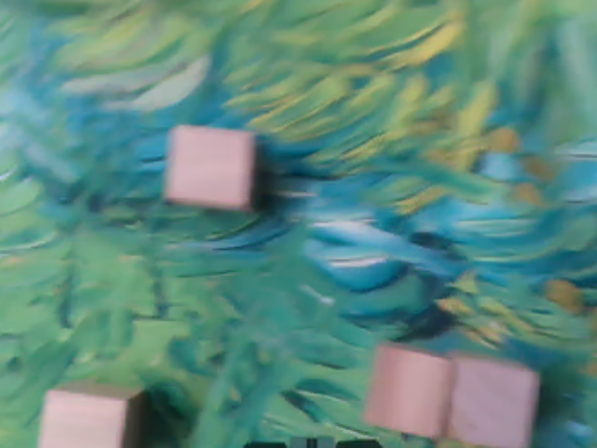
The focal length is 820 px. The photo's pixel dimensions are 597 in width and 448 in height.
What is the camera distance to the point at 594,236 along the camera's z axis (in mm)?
334

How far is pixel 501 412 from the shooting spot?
12.02 inches

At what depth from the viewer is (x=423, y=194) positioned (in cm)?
34.0

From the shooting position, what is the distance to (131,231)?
0.347 m

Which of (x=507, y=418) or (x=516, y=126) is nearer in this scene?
(x=507, y=418)

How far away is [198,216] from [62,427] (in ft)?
0.321

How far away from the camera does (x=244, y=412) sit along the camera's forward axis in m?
0.339

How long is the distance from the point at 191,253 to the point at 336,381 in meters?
0.081

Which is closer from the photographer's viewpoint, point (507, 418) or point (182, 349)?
point (507, 418)

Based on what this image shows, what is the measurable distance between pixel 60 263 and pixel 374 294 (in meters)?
0.132

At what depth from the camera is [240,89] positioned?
34.7cm

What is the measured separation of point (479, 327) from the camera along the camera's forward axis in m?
0.335

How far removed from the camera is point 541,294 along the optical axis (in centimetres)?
33.3

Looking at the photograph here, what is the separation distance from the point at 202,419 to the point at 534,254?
0.501 feet

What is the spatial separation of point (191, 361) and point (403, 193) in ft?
0.370

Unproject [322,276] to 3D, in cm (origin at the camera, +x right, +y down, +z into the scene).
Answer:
(1.0, 2.2, 34.0)

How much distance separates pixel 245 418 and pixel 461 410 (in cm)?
9.0

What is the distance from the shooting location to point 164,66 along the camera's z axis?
0.349 m

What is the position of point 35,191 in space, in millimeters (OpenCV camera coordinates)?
(-111, -14, 350)

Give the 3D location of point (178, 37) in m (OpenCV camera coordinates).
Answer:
(-0.050, -0.079, 0.348)

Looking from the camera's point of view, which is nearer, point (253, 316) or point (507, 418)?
point (507, 418)
